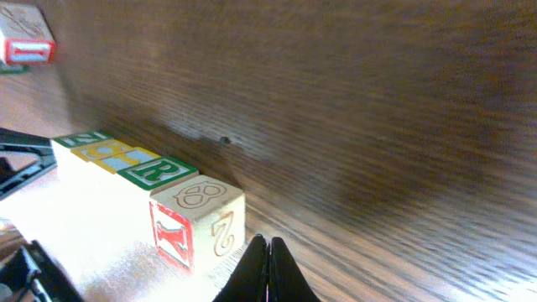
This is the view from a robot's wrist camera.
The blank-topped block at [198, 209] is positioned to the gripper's left.
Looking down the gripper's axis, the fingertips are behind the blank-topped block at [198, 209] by 18mm.
